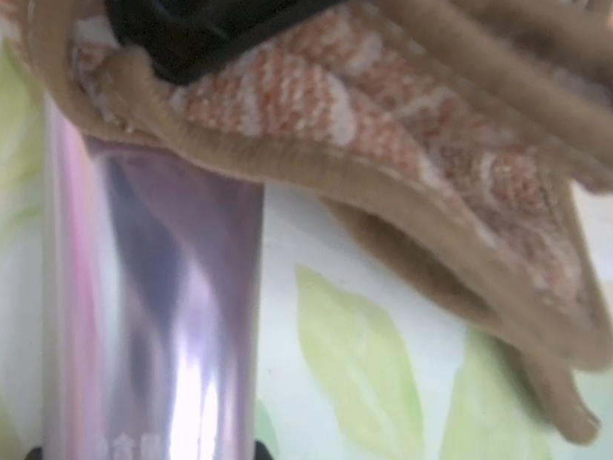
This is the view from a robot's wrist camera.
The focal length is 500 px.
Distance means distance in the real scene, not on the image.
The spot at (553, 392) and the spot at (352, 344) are 43 mm apart.
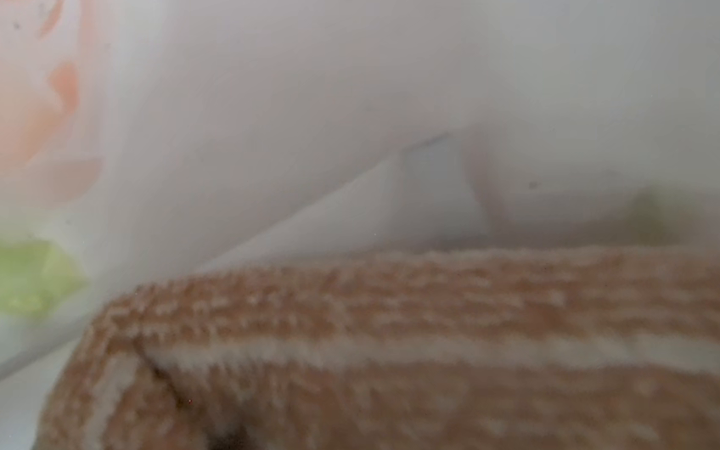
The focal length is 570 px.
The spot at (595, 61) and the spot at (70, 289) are 93 mm apart.
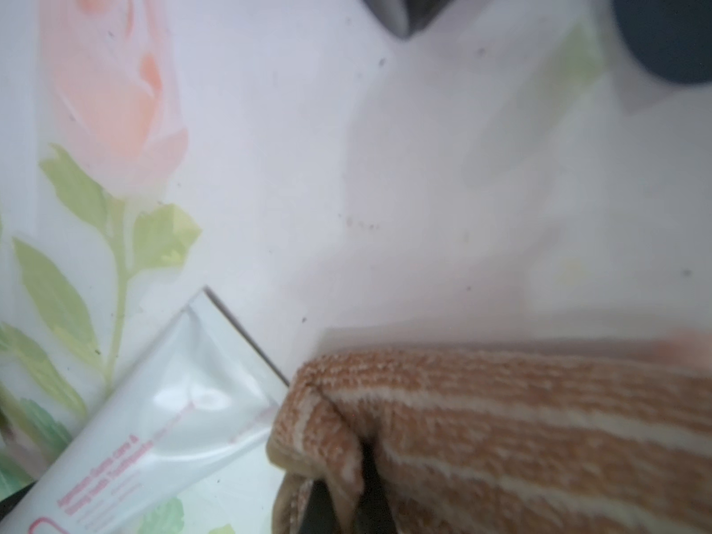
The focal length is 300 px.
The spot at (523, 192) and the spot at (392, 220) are 27 mm apart.
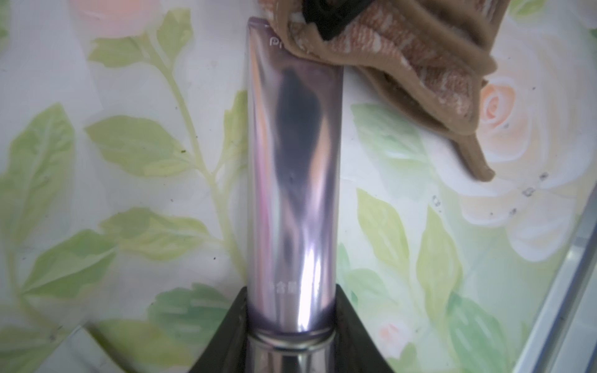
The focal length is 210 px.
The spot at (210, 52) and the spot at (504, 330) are 206 mm apart.
